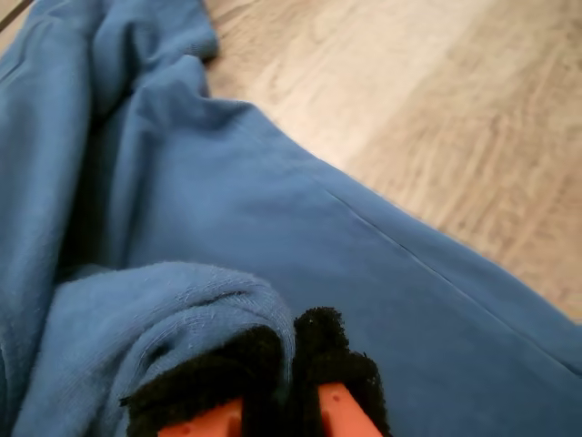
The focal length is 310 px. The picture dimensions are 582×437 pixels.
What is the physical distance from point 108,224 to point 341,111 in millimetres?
136

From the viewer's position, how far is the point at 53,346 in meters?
0.12

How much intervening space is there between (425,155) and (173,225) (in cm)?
12.8

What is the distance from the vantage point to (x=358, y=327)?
0.13 meters

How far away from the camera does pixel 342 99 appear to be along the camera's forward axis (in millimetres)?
158

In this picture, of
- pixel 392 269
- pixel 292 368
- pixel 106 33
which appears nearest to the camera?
pixel 292 368

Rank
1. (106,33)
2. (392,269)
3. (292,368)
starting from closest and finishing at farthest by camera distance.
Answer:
(292,368), (392,269), (106,33)

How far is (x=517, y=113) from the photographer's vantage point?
0.456 ft

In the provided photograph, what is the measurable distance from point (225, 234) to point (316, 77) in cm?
9.6

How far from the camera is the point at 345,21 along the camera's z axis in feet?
0.57

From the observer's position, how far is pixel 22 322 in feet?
0.42

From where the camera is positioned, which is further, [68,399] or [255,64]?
[255,64]

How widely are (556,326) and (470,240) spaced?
4.2 centimetres

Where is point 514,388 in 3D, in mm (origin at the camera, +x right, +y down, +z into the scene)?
(93, 64, 114)

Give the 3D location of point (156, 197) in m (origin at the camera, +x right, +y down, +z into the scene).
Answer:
(-0.060, -0.011, 0.171)

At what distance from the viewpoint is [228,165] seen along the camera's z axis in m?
0.17

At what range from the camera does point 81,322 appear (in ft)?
0.40

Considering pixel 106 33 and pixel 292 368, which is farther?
pixel 106 33

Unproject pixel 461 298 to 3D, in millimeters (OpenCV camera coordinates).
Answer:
(79, 32, 125)

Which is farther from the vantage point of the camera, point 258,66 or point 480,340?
point 258,66

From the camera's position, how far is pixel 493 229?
0.417ft

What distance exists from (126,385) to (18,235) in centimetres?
8.9

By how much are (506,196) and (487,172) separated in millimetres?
12
